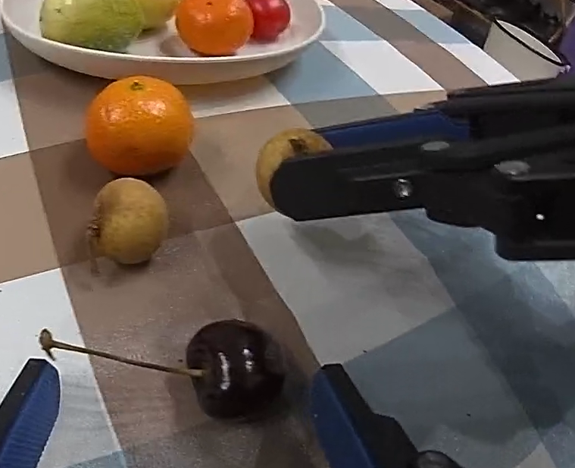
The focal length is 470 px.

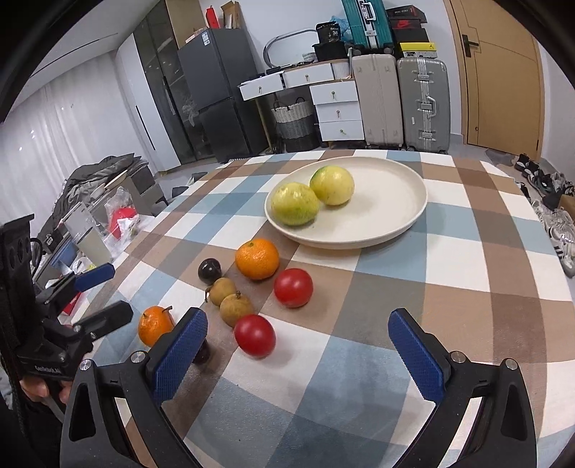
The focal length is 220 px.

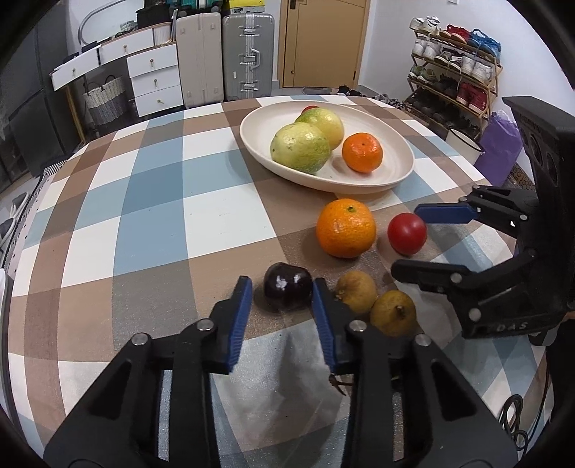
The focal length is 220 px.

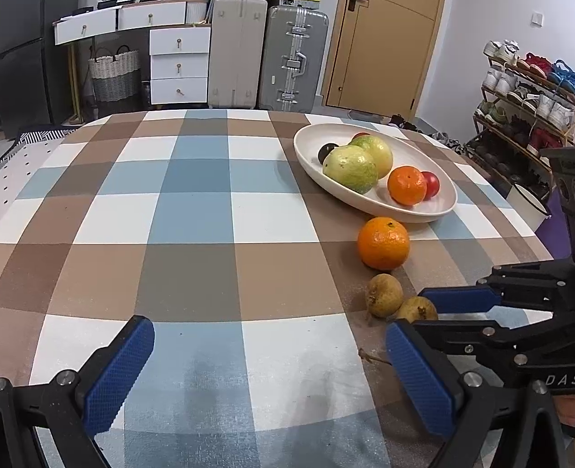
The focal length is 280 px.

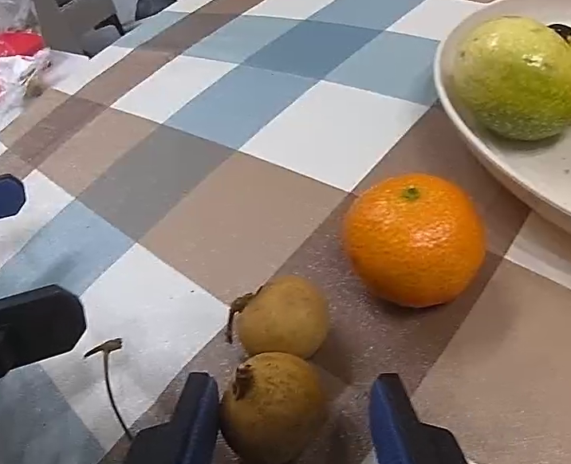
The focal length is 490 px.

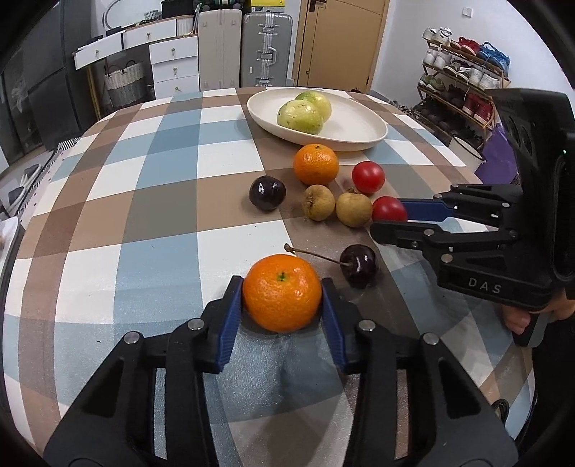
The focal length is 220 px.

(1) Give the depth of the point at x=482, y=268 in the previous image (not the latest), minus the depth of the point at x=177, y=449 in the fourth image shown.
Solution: 0.056 metres.
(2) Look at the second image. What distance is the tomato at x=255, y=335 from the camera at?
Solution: 0.140 metres.
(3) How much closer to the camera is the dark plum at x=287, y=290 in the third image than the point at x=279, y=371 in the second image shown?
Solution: 0.029 metres.
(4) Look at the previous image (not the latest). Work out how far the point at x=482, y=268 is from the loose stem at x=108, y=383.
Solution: 0.132 metres.
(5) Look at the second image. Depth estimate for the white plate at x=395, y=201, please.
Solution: 0.244 metres.
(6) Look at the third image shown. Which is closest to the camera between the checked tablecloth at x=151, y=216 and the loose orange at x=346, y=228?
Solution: The loose orange.
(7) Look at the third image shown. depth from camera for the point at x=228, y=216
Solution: 0.170 metres.
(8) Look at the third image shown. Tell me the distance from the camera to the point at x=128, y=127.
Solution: 0.289 metres.
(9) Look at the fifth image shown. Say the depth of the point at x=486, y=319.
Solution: 0.137 metres.
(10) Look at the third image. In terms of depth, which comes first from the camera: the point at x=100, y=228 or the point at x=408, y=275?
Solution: The point at x=408, y=275.
